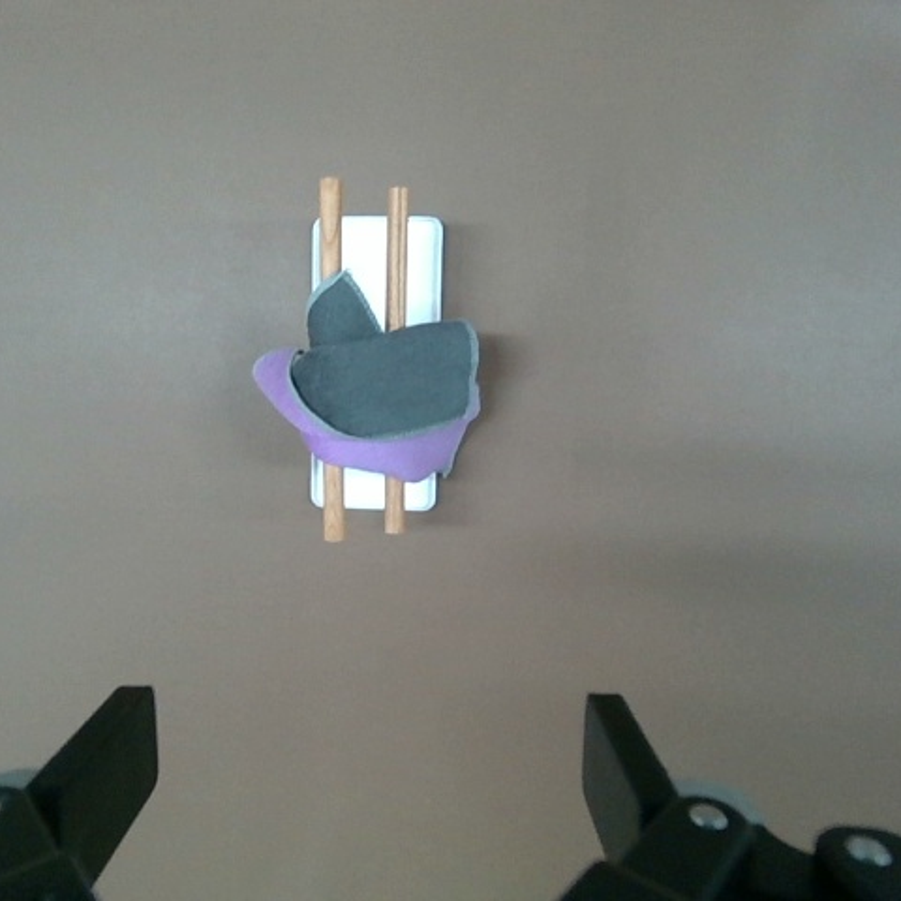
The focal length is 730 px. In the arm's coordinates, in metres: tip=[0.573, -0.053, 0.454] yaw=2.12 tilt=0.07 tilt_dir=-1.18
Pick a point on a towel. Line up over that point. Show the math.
Towel: at (385, 385)
Spot straight below the gripper: (444, 489)
Offset right in the image ≈ -0.034 m
Offset up in the image ≈ 0.086 m
Image right, in the arm's axes = (cos(yaw), sin(yaw)) = (cos(2.12), sin(2.12)) = (-0.522, 0.853)
Image up, in the arm's axes = (-sin(yaw), cos(yaw)) = (-0.853, -0.522)
Move = offset right * image right + offset up * image up = -0.034 * (-0.522, 0.853) + 0.086 * (-0.853, -0.522) = (-0.056, -0.074) m
New position = tip + move = (0.573, -0.053) + (-0.056, -0.074) = (0.517, -0.127) m
Distance to move = sqrt((-0.056)^2 + (-0.074)^2) = 0.093 m
Lined up to begin with (within 0.02 m)? 0.093 >= 0.02, so no
